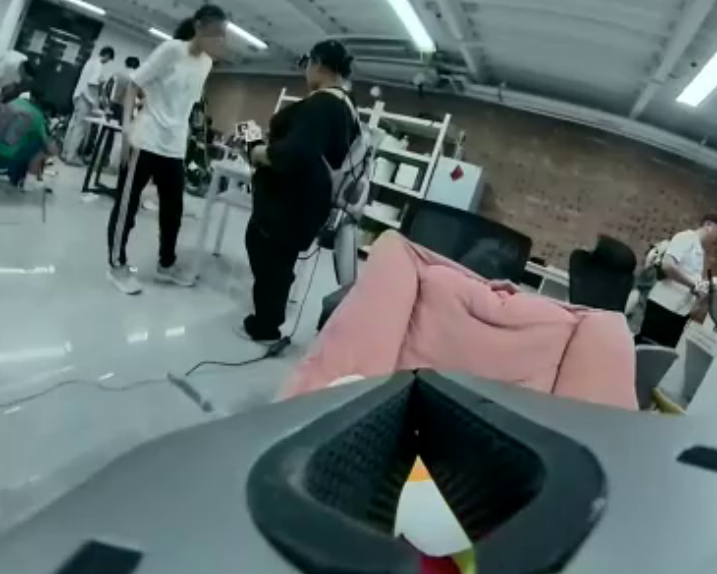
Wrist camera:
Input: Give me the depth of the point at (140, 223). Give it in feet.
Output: 7.8 feet.
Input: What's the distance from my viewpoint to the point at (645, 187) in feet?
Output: 7.1 feet.
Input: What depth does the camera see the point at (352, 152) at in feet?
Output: 3.8 feet.
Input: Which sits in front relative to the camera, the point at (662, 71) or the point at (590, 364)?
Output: The point at (590, 364).
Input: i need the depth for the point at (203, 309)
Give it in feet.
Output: 5.5 feet.
